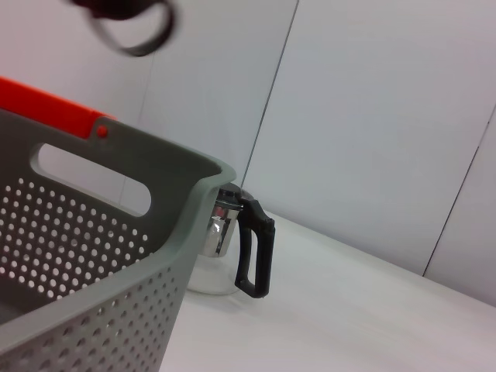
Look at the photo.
Q1. Could you tell me how long the black handle @ <253, 220> is in the real world (centimetres)?
A1. The maximum extent of the black handle @ <253, 220> is roughly 11.0 centimeters.

Q2. Find the distance between the black handle @ <253, 220> and the camera. [centimetres]
A2. Relative to the camera, the black handle @ <253, 220> sits at a depth of 52.4 centimeters.

